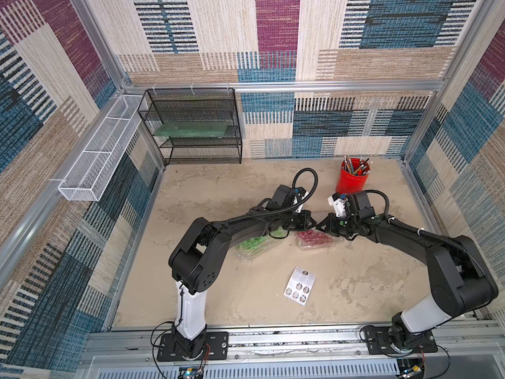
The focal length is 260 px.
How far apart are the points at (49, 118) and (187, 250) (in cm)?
51.2
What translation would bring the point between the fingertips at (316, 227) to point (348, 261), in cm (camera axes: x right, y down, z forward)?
11.3, 12.3, -0.5
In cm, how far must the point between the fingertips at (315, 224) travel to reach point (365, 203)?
21.7
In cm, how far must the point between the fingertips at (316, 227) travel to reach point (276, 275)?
22.2
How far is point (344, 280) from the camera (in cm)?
87.4
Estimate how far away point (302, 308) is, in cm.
82.3
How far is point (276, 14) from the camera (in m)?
0.783
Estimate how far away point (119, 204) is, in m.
0.937
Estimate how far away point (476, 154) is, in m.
0.845
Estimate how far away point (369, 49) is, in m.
0.877
